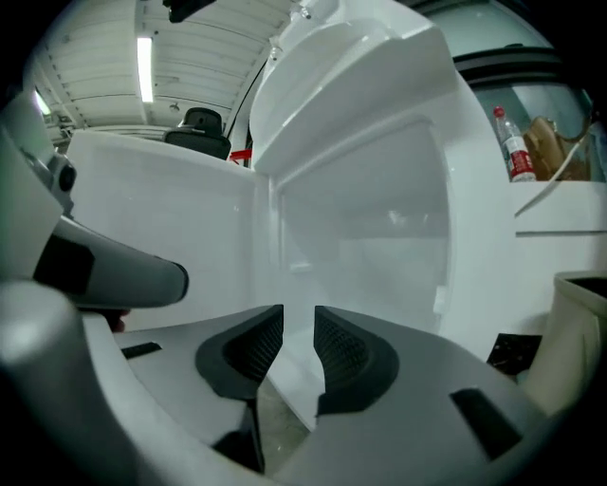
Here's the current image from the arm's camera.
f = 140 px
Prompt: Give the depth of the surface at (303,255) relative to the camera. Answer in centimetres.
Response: Approximately 26.4 cm.

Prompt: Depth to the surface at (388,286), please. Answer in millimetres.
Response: Approximately 237 mm.

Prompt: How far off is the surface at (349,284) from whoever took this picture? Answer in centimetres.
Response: Approximately 30.2 cm.

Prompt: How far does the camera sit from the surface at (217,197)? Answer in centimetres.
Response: Approximately 19.9 cm.

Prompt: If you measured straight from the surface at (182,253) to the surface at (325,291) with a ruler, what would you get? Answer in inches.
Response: Approximately 10.8 in.

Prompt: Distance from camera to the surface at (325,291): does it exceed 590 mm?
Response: Nope.

